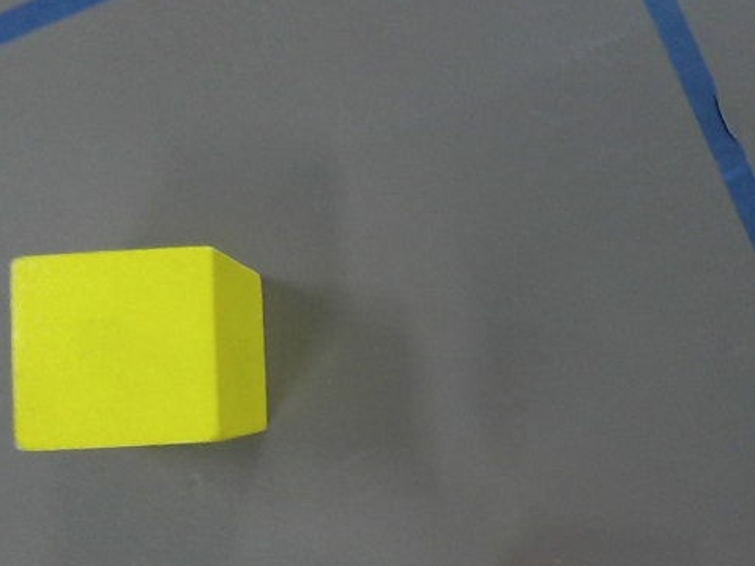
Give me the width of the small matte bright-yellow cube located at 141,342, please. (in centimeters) about 6.5cm
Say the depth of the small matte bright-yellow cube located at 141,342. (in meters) about 0.181m
